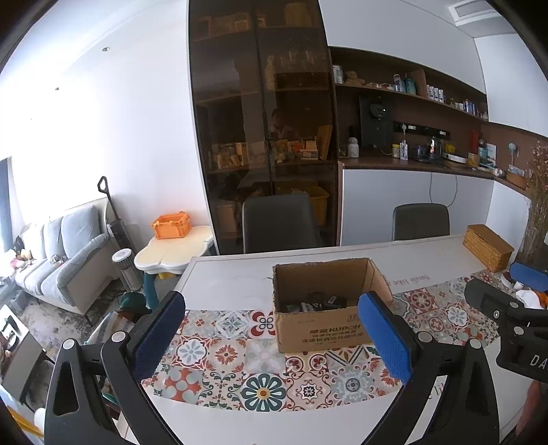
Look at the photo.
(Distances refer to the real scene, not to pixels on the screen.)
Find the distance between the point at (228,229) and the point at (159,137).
99 cm
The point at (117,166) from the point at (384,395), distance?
229 cm
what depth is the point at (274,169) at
125 cm
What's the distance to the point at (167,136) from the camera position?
143 cm
